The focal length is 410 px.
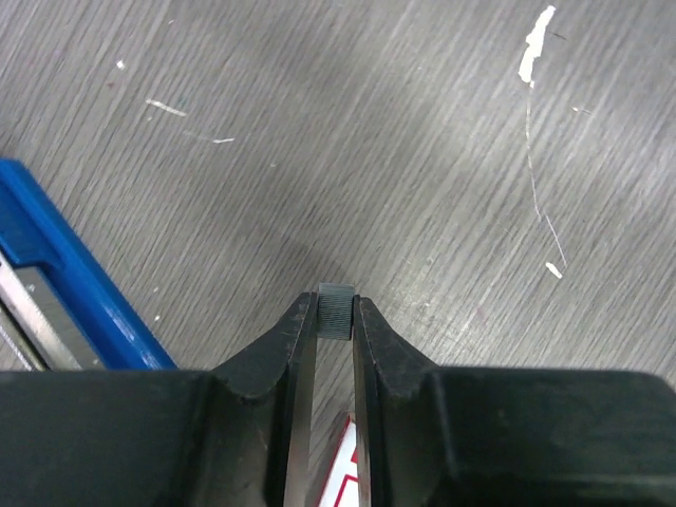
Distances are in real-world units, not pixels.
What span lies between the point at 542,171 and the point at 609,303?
0.062 m

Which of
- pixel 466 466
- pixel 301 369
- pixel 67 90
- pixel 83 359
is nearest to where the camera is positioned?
pixel 466 466

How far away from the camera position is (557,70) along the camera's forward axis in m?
0.165

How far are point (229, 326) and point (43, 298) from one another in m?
0.066

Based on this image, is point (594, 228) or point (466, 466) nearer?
point (466, 466)

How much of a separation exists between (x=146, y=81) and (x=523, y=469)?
7.25 inches

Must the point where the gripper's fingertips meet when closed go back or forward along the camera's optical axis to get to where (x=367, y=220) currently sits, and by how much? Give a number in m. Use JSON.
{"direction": "forward", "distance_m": 0.019}

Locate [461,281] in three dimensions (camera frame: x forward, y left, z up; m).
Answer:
(0.170, -0.050, -0.011)

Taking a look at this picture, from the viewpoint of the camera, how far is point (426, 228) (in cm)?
16.9

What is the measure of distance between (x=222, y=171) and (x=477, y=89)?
0.355 ft

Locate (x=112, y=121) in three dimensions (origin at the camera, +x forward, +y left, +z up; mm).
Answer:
(166, 91, 54)

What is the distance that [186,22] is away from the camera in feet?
0.538

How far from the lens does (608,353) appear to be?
0.563ft

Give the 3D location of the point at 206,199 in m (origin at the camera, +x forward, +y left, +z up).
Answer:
(0.168, 0.053, 0.023)

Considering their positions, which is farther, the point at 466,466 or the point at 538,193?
the point at 538,193

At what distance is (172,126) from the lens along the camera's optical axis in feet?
0.546

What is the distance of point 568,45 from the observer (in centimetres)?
16.5

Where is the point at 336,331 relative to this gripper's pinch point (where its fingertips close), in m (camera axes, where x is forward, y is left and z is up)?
(0.001, -0.002, -0.011)

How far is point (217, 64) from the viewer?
0.542 feet

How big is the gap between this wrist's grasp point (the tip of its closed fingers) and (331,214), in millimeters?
38

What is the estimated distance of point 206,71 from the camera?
0.165 metres

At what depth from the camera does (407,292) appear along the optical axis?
17.0cm

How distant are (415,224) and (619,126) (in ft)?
0.302

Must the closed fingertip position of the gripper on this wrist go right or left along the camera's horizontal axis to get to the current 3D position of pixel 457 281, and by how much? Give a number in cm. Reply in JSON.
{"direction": "right", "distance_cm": 5.1}

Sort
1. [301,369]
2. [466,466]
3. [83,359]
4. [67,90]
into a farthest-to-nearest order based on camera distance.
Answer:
[67,90], [83,359], [301,369], [466,466]

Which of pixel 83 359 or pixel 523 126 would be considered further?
pixel 523 126

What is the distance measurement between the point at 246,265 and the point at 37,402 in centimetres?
13.8
